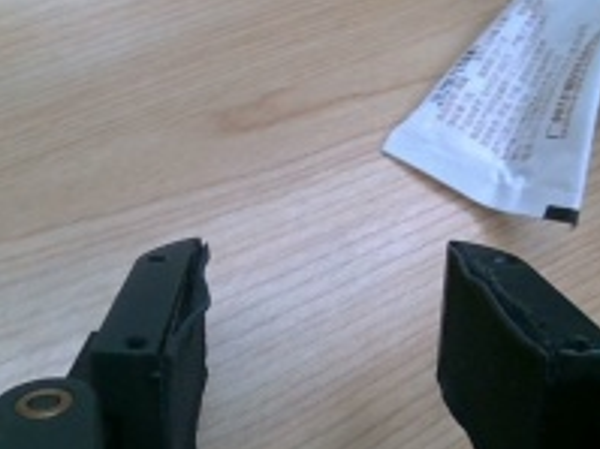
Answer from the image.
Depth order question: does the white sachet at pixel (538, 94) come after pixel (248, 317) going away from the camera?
Yep.
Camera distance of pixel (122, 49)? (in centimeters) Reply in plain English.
The depth is 14.8 cm.
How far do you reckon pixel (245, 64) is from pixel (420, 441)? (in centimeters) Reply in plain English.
Straight line: 9.1 cm.
